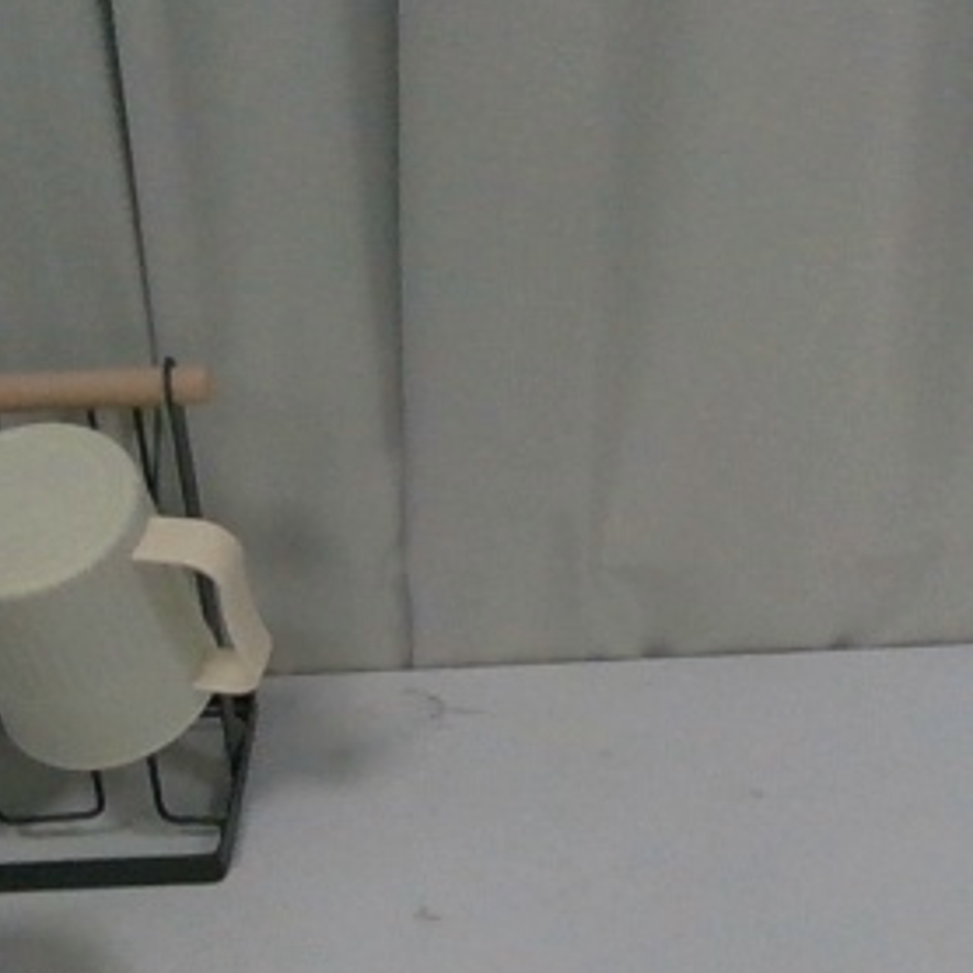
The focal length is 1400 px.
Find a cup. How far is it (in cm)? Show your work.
Pixel: (43, 551)
Edges: (1, 431), (179, 733)
Span in the image = sqrt((179 - 1)^2 + (733 - 431)^2) = 351 px
Actual span: about 11.7 cm
Depth = focal length * actual span / span in the image = 1400 * 11.7 / 351 = 46.7 cm
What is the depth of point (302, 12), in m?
0.466
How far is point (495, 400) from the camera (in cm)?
56.0
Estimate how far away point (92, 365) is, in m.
0.535
